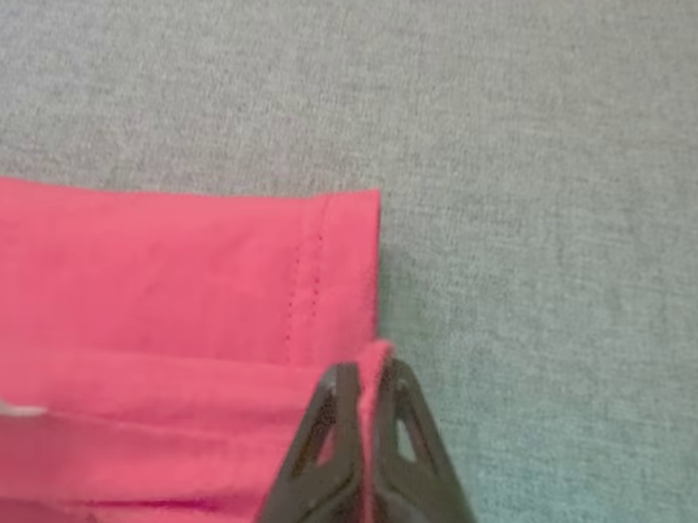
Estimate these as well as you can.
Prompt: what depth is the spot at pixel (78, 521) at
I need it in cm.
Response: It's about 11.9 centimeters away.

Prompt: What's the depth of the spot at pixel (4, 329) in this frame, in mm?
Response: About 130 millimeters.

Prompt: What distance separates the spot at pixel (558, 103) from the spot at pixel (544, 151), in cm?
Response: The distance is about 2.0 centimeters.

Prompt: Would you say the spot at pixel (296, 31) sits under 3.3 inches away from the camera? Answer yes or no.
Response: no

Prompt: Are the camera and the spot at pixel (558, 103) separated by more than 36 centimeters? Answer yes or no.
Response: no

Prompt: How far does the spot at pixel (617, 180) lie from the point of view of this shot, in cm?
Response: Around 17.8 centimeters.

